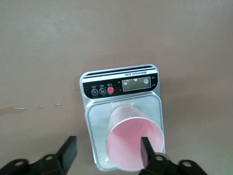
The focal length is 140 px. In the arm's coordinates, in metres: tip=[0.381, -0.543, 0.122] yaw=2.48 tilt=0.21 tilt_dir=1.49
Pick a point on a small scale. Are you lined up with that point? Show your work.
Small scale: pixel (120, 85)
Spot straight below the gripper: (107, 129)
Gap right in the picture ≈ 0.030 m
Gap up in the picture ≈ 0.040 m
Picture right, in the arm's axes = (cos(yaw), sin(yaw)) = (cos(2.48), sin(2.48)) = (-0.789, 0.614)
Picture up, in the arm's axes = (-sin(yaw), cos(yaw)) = (-0.614, -0.789)
Move = gap right * picture right + gap up * picture up = 0.030 * (-0.789, 0.614) + 0.040 * (-0.614, -0.789) = (-0.048, -0.013) m
New position = tip + move = (0.381, -0.543) + (-0.048, -0.013) = (0.333, -0.556) m
Distance to move = sqrt((-0.048)^2 + (-0.013)^2) = 0.050 m
Lined up (within 0.02 m)? 0.050 >= 0.02, so no
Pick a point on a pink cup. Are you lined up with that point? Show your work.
Pink cup: pixel (134, 142)
Spot straight below the gripper: (107, 129)
Gap right in the picture ≈ 0.048 m
Gap up in the picture ≈ -0.052 m
Picture right, in the arm's axes = (cos(yaw), sin(yaw)) = (cos(2.48), sin(2.48)) = (-0.789, 0.614)
Picture up, in the arm's axes = (-sin(yaw), cos(yaw)) = (-0.614, -0.789)
Move = gap right * picture right + gap up * picture up = 0.048 * (-0.789, 0.614) + (-0.052) * (-0.614, -0.789) = (-0.006, 0.071) m
New position = tip + move = (0.381, -0.543) + (-0.006, 0.071) = (0.375, -0.472) m
Distance to move = sqrt((-0.006)^2 + 0.071^2) = 0.071 m
Lined up (within 0.02 m)? 0.071 >= 0.02, so no
